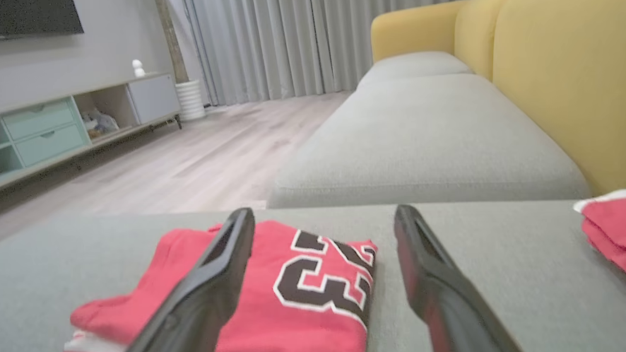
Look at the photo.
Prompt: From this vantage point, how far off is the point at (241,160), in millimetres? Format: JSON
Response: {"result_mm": 1989}

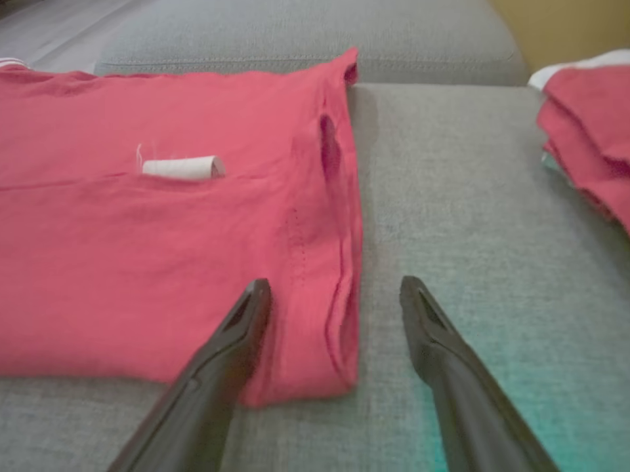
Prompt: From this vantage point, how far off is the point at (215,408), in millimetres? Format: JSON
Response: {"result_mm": 65}

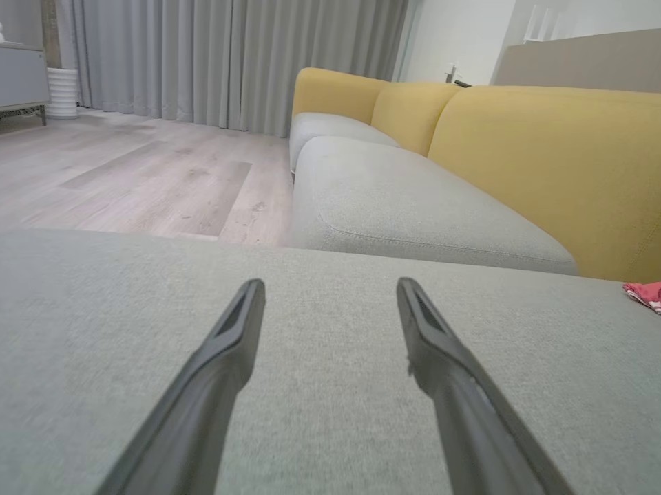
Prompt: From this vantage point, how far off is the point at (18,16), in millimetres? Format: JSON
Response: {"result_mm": 2258}

